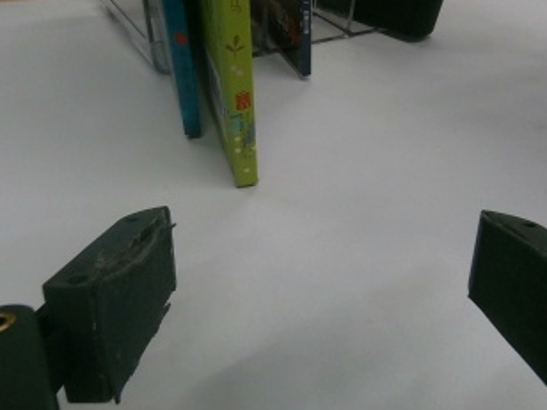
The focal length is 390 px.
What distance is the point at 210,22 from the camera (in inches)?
5.76

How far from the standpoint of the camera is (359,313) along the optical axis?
0.435 ft

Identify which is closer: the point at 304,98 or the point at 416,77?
the point at 304,98

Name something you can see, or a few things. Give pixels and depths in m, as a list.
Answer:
- green-spined book (235, 102): 0.144 m

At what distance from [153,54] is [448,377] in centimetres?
23.4

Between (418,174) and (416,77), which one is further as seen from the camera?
(416,77)

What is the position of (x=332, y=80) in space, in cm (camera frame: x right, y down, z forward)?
(4.0, -8.3, 25.5)

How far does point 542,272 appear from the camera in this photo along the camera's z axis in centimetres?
7.0

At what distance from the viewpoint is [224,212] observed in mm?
163

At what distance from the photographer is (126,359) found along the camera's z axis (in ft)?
0.235

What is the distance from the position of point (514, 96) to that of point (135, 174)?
249mm

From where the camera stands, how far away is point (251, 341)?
0.404 feet

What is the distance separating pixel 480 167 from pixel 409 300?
100mm

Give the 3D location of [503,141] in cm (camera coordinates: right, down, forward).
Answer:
(13.3, -3.7, 21.7)

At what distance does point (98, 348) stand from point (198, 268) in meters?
0.078

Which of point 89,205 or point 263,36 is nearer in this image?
point 89,205

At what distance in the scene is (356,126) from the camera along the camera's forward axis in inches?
8.54

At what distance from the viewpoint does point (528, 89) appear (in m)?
0.267
